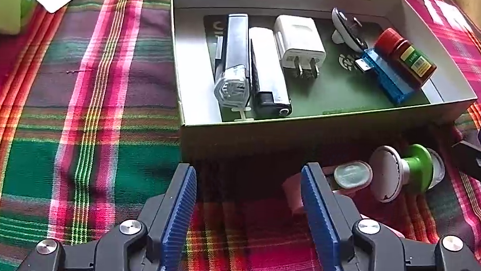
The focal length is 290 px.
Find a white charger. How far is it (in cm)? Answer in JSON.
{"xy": [299, 47], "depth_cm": 20.6}
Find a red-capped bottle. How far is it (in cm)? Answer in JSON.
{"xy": [406, 56], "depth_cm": 21.9}
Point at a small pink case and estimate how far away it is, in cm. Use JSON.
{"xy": [351, 175], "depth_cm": 14.7}
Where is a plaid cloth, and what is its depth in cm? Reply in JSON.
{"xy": [58, 153], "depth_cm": 14.4}
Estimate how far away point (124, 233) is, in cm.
7.2
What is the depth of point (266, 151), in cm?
16.5
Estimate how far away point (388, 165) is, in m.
0.151
